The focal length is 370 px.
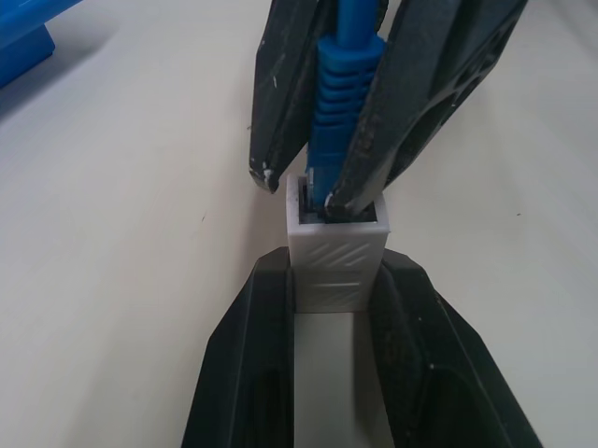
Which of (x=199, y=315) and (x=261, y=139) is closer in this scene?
(x=261, y=139)

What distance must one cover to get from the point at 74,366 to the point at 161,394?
25 millimetres

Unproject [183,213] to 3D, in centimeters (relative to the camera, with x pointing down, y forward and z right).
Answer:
(-0.4, 12.2, -3.8)

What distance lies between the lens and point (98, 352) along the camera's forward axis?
0.095 m

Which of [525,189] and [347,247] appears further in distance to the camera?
[525,189]

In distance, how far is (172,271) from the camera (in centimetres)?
10.9

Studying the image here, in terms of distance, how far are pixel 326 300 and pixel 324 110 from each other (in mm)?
48

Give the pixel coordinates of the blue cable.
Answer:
(342, 88)

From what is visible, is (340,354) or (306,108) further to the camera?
(340,354)

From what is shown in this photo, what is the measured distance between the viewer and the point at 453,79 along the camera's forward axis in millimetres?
53

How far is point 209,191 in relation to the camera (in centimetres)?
12.8

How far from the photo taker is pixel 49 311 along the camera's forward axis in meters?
0.102

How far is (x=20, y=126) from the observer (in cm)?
15.8

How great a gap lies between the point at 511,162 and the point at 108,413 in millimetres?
150

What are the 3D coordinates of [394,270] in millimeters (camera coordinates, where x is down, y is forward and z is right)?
(9, 77, 20)

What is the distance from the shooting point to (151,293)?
10.5 cm

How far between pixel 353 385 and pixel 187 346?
0.043 meters

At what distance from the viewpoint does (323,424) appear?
0.082m
